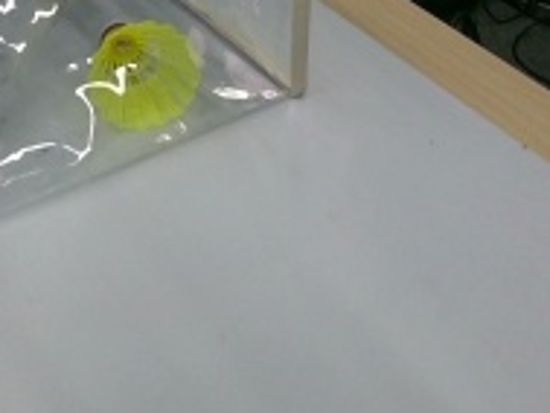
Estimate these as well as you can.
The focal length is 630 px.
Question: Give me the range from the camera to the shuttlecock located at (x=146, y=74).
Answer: That's 0.375 metres.

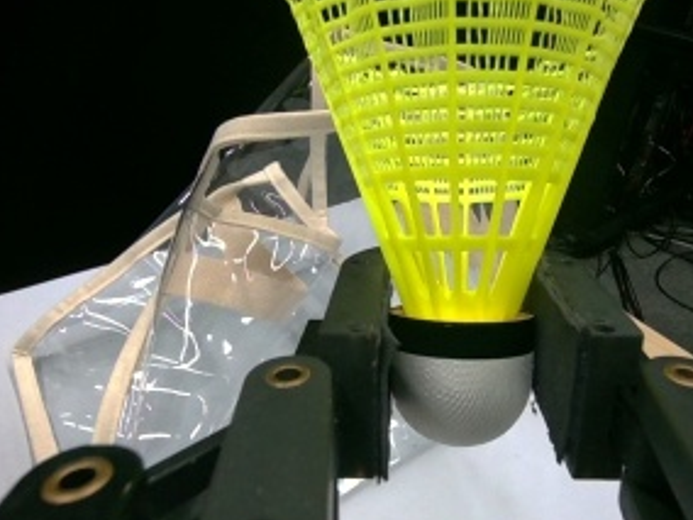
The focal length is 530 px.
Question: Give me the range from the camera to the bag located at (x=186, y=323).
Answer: That's 0.316 metres.

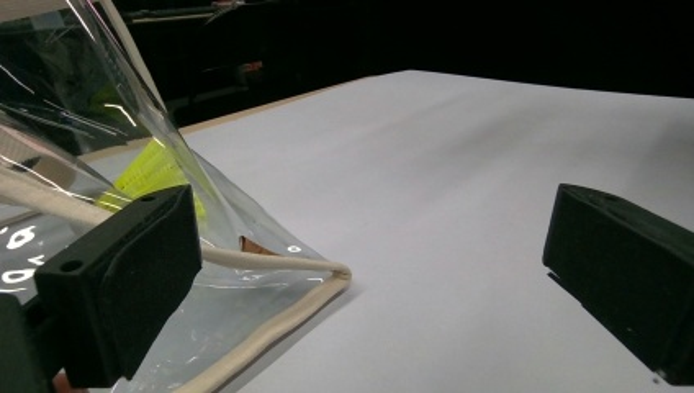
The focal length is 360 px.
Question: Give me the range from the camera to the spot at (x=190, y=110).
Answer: That's 1.199 metres.

